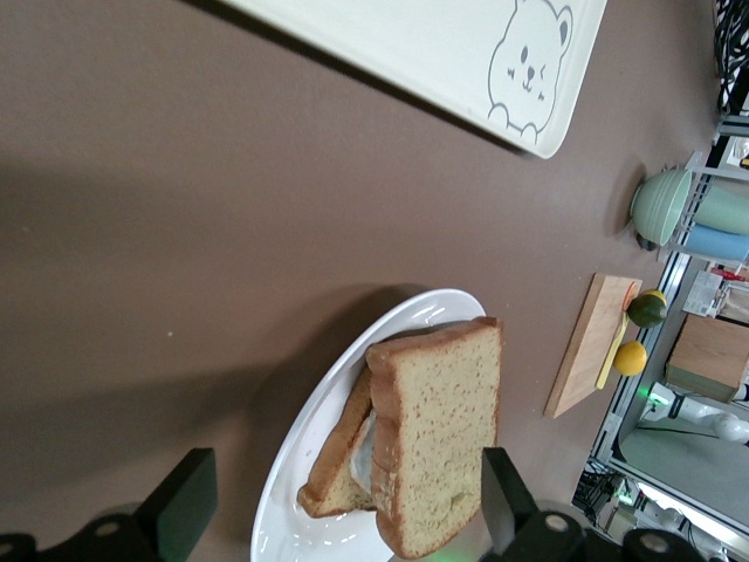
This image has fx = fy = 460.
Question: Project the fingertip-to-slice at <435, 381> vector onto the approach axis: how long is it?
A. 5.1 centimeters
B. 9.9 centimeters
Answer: B

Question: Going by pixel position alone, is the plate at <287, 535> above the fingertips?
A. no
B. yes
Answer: A

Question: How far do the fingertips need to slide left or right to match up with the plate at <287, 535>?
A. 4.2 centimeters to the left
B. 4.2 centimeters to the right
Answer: A

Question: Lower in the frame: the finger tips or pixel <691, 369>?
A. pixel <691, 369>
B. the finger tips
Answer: B

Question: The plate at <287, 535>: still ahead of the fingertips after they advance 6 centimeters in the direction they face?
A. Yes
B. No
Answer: A

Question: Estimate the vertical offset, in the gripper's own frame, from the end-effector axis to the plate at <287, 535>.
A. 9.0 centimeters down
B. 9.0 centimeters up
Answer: A

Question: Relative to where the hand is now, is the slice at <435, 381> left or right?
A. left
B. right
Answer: B

